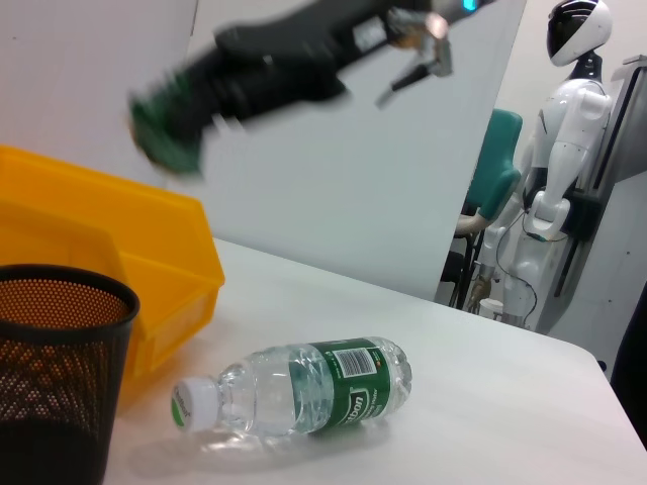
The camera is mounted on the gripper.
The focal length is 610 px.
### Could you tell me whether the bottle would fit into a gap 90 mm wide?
yes

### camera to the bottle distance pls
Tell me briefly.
Maybe 401 mm.

